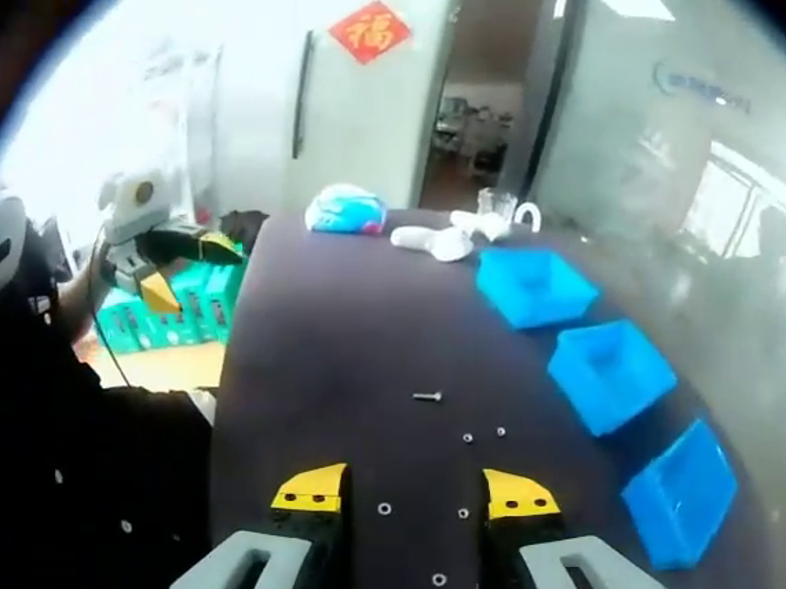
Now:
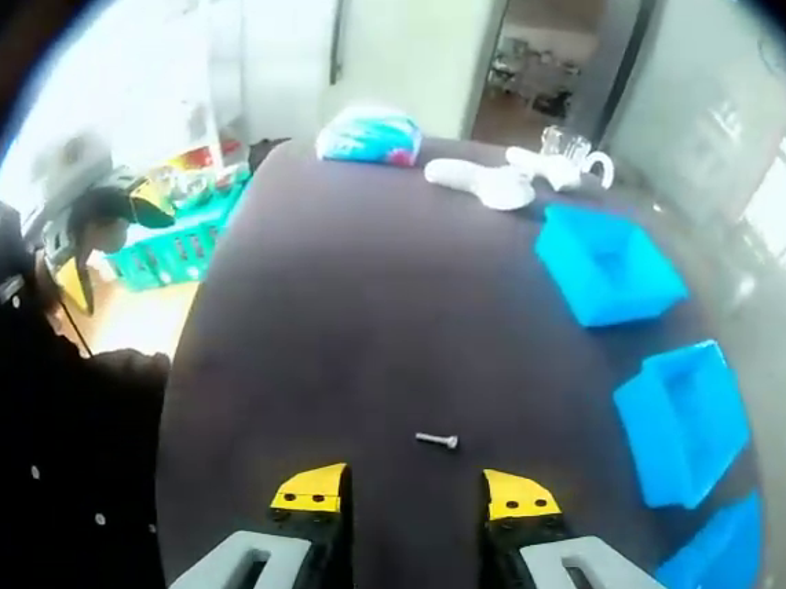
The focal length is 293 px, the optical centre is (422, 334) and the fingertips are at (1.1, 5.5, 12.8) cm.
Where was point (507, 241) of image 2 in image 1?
[456, 282]
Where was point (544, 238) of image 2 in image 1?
[481, 274]
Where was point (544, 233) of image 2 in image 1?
[481, 271]
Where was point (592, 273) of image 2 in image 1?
[519, 291]
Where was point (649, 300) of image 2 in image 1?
[568, 304]
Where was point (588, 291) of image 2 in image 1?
[517, 304]
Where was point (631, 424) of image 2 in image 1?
[564, 384]
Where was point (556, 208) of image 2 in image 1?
[489, 251]
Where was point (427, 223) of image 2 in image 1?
[398, 275]
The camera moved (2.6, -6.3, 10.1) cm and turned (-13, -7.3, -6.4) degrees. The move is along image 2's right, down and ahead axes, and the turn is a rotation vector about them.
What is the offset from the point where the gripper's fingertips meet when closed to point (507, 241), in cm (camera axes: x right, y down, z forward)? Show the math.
In image 1: (456, 282)
Lens distortion: too large to triangulate
Depth by eye ≈ 28.8 cm
Right of the camera ≈ 8.9 cm
Down from the camera ≈ -9.8 cm
Offset = (right, down, depth) - fingertips = (8.9, -9.8, 28.8) - (1.1, 5.5, 12.8) = (7.8, -15.3, 16.0) cm
Is that point where the fingertips would close? no
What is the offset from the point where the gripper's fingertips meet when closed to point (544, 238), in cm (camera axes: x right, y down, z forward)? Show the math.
In image 1: (481, 274)
Lens distortion: too large to triangulate
Depth by eye ≈ 27.4 cm
Right of the camera ≈ 12.7 cm
Down from the camera ≈ -10.0 cm
Offset = (right, down, depth) - fingertips = (12.7, -10.0, 27.4) - (1.1, 5.5, 12.8) = (11.6, -15.5, 14.6) cm
Is that point where the fingertips would close? no
